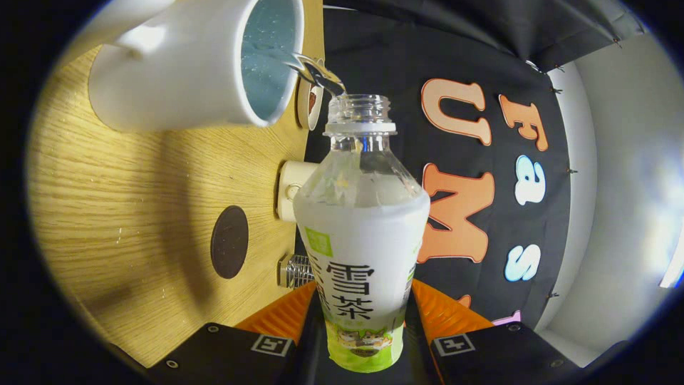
Operator: Does the spot at pixel column 528, row 85 lie farther from the camera than the spot at pixel column 190, row 205?
Robot: yes
Operator: How far away does the spot at pixel column 535, row 170 sit from the point where this was shot? Give it in mm. Roughly is fine. Answer in a sentence.
Robot: The camera is 700 mm from the spot at pixel column 535, row 170.
Operator: Is the spot at pixel column 467, row 38 more in the foreground than the spot at pixel column 483, row 322?
Robot: no
Operator: Please tell me the depth of the spot at pixel column 420, row 152 as seen from the camera. Give it in mm. Roughly is fine. Answer in a sentence.
Robot: I'd estimate 651 mm.
Operator: Does the spot at pixel column 419, row 18 lie beyond 1300 mm of the camera?
Robot: no
Operator: Distance of the spot at pixel column 420, row 152 relative to the spot at pixel column 467, row 38? Give it in mm. Roughly is fine. Tell me briefly.
Robot: Approximately 754 mm.
